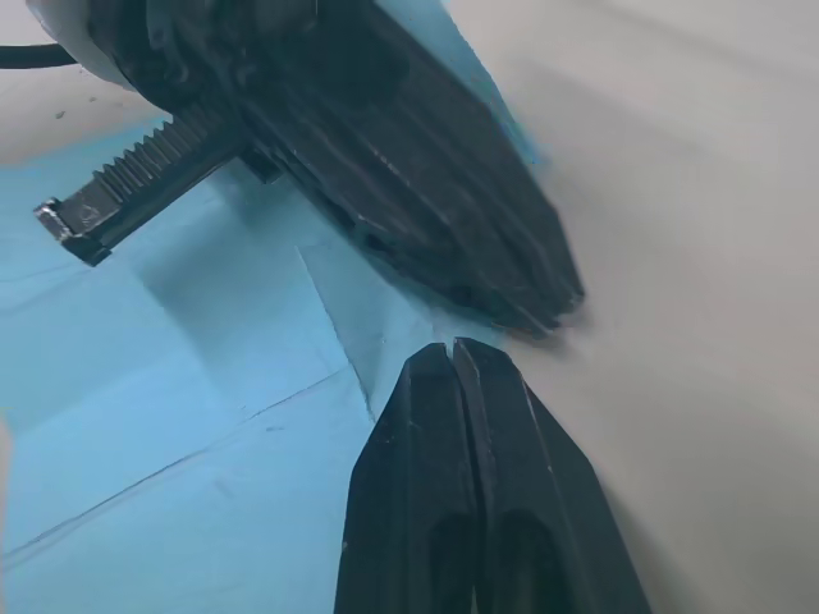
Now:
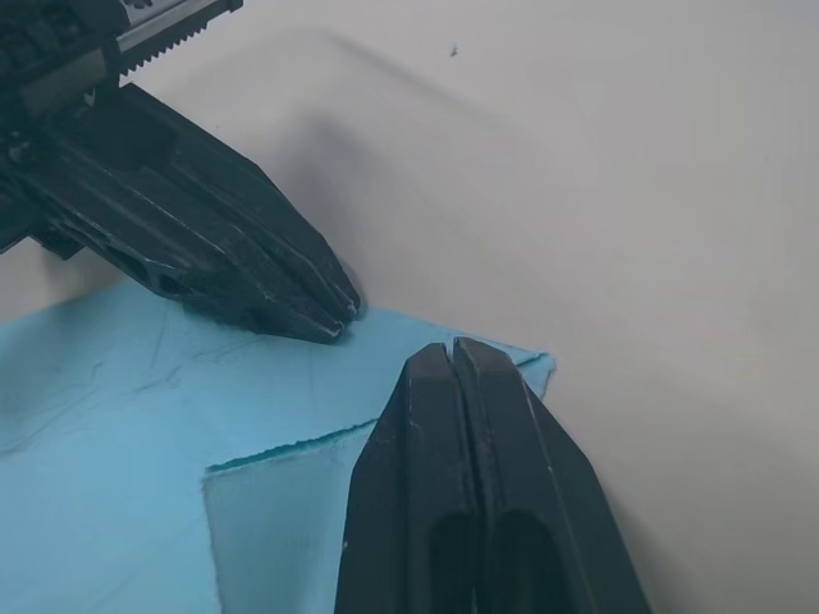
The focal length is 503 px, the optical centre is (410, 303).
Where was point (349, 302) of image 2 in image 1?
moved
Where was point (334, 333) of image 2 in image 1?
moved
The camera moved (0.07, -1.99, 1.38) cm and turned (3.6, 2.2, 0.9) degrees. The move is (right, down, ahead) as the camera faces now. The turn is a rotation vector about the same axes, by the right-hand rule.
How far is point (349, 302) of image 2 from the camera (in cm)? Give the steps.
Same point in image 1: it moved, so can't triangulate
Estimated depth ~ 10.7 cm
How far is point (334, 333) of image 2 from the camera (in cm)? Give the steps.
Same point in image 1: it moved, so can't triangulate
Estimated depth ~ 10.6 cm
